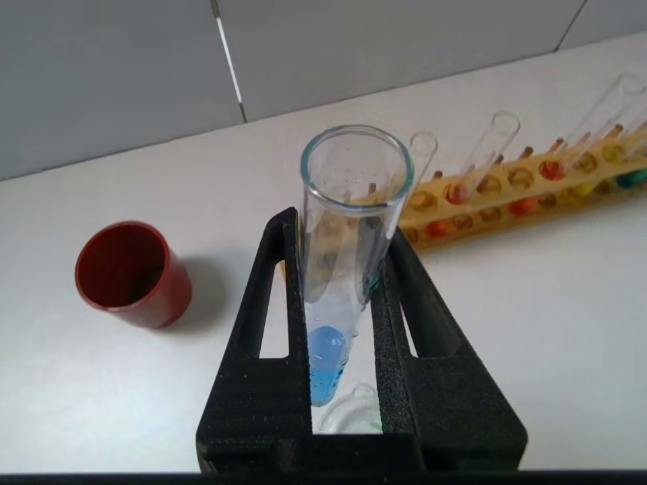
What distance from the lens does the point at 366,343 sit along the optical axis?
42.2cm

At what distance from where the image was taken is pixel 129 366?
41.4 centimetres

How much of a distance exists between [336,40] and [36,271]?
412 millimetres

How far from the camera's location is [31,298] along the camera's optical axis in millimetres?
445

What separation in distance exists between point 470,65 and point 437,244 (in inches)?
10.02

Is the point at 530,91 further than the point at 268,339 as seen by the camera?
Yes

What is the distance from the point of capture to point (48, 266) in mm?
461

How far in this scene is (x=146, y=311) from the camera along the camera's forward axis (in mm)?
368

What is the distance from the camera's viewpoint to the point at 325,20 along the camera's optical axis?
16.88 inches

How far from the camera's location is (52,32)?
1.177ft

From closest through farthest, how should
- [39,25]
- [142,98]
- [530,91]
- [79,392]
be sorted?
[39,25] → [79,392] → [142,98] → [530,91]

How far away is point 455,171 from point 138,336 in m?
0.39

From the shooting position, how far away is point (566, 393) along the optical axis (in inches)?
15.72

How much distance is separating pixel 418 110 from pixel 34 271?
0.48 metres

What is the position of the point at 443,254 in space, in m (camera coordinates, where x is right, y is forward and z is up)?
(0.124, 0.459, -0.013)

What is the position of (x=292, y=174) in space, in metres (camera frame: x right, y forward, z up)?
(-0.036, 0.504, 0.079)

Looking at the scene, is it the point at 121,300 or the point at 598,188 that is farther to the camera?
the point at 598,188

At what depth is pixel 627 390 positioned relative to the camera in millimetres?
400

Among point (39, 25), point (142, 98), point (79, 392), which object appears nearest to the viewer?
point (39, 25)

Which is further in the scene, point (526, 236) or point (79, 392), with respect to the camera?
point (526, 236)

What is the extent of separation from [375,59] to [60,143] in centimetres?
37.5

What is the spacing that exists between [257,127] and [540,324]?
37.8cm

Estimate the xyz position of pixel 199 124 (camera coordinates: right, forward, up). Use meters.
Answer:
(-0.150, 0.514, 0.142)
